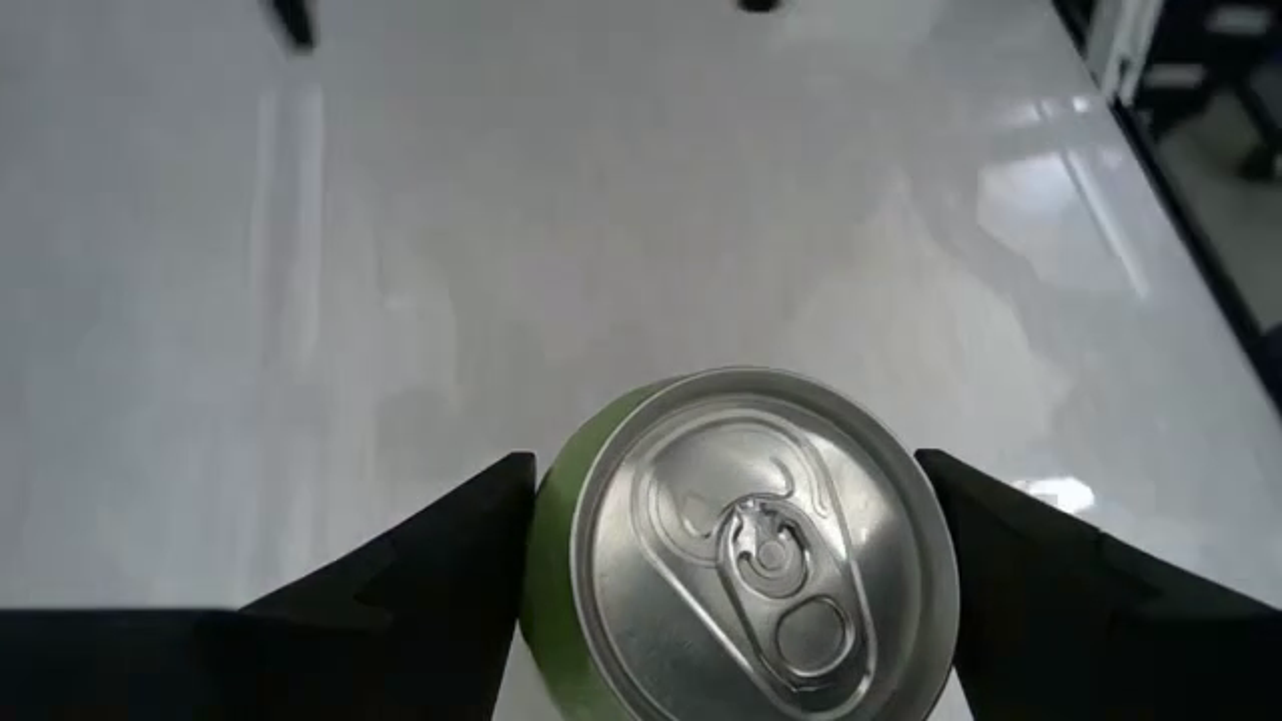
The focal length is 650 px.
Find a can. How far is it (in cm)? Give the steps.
Pixel: (742, 563)
Opposite edges: (529, 544), (950, 544)
Size in the image = 950 − 529 = 421 px
Physical size ≈ 5.5 cm
Depth = focal length × physical size / size in the image = 650 × 5.5 / 421 = 8.5 cm
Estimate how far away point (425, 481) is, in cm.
20.0
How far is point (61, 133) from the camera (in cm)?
22.7
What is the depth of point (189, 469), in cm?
19.0
